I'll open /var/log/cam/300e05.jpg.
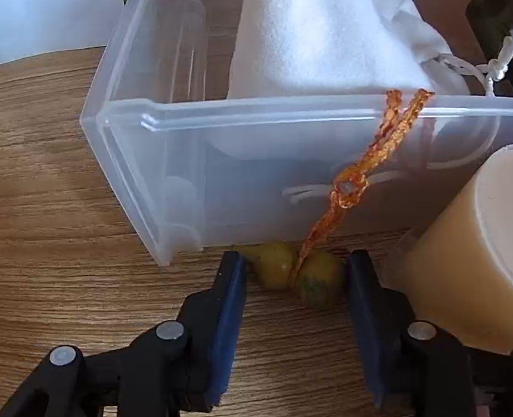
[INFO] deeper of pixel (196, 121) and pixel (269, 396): pixel (269, 396)
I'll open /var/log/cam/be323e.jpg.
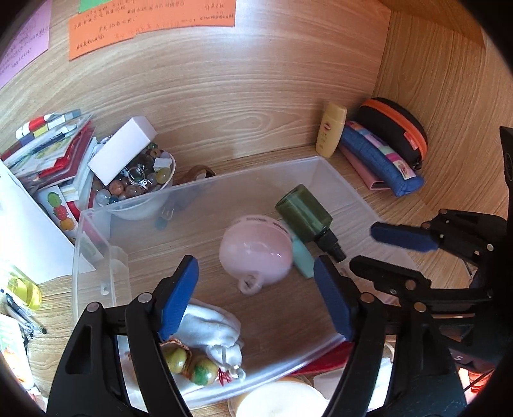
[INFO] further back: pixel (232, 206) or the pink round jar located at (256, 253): pixel (232, 206)
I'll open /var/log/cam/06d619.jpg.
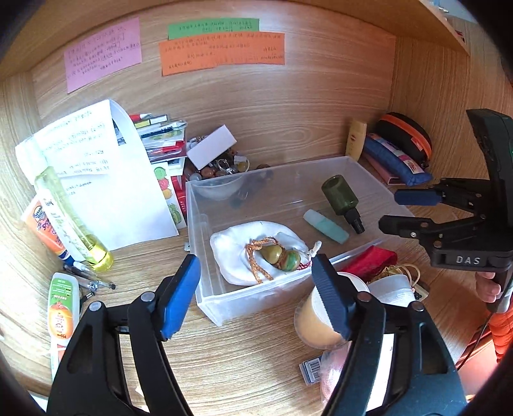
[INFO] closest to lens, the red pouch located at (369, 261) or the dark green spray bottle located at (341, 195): the red pouch
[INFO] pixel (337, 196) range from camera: 28 centimeters
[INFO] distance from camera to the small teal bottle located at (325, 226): 26 centimeters
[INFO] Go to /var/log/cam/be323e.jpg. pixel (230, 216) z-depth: 23 centimeters
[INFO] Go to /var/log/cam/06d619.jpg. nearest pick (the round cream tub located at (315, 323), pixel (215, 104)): the round cream tub located at (315, 323)
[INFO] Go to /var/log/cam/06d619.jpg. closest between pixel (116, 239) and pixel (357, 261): pixel (357, 261)
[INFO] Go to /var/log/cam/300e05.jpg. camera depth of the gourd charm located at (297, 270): 12 centimeters
